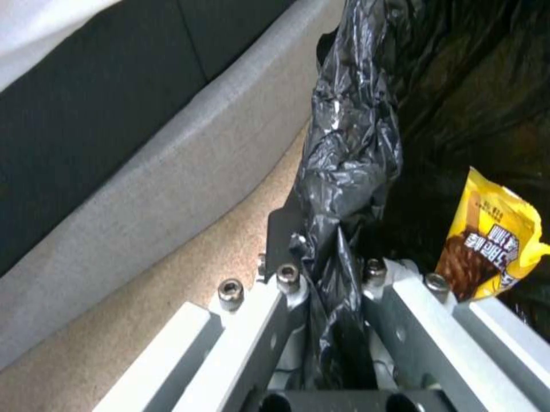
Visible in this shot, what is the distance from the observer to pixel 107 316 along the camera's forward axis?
19.67 inches

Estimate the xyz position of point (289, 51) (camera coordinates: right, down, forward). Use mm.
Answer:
(24, -195, 453)

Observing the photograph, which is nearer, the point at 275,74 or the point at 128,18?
the point at 128,18

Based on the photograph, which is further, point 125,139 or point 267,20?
point 267,20

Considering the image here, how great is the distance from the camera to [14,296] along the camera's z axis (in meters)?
0.410

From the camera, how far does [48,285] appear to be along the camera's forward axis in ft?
1.379

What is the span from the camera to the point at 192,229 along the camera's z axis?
48.6 centimetres

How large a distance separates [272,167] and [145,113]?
0.253 metres

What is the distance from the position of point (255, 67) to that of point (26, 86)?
0.272 meters

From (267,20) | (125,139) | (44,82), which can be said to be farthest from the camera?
(267,20)

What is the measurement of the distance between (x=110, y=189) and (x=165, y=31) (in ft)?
0.549

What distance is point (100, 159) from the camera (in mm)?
342

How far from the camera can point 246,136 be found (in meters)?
0.453

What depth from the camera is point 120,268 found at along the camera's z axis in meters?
0.464

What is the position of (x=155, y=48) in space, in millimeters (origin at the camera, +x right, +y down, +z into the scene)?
(-144, -146, 333)

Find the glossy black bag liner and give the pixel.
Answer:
[349,166]

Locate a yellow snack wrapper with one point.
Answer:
[493, 234]

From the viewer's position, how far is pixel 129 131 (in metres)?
0.352

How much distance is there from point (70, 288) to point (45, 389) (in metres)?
0.152
